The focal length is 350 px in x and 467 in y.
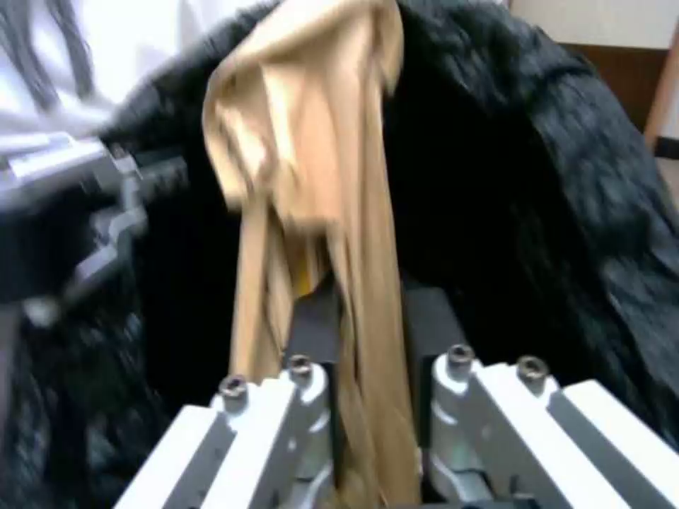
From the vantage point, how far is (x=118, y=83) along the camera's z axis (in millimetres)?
384

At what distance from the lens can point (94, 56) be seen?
1.185 ft

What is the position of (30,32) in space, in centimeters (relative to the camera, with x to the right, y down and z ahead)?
(-28.5, -15.2, 32.2)

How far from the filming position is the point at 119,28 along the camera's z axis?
371 mm

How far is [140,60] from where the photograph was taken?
395 millimetres

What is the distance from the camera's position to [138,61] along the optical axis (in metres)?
0.393

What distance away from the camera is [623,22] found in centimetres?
80.1

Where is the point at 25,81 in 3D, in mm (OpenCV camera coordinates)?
(-296, -121, 329)

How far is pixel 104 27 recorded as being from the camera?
1.185 feet

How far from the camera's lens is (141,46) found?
39.2 centimetres

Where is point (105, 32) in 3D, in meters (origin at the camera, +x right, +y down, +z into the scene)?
(-0.245, -0.172, 0.363)

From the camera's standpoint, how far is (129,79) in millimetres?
391
